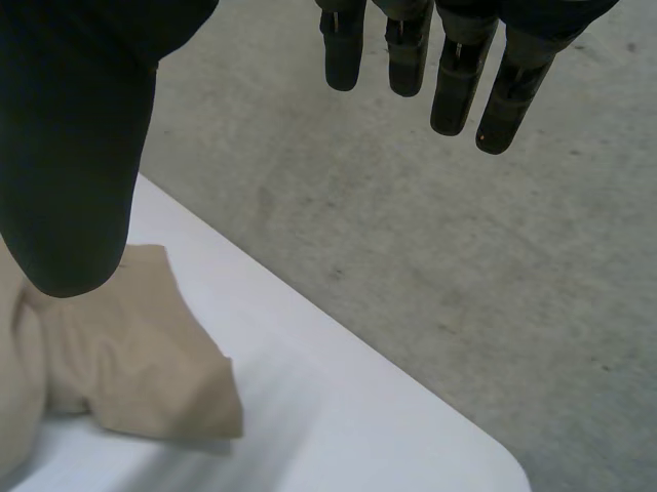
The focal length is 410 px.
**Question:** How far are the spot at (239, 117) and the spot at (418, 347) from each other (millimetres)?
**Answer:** 516

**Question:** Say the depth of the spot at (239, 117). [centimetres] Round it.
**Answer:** 72

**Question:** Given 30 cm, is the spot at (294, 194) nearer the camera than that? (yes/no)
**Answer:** no

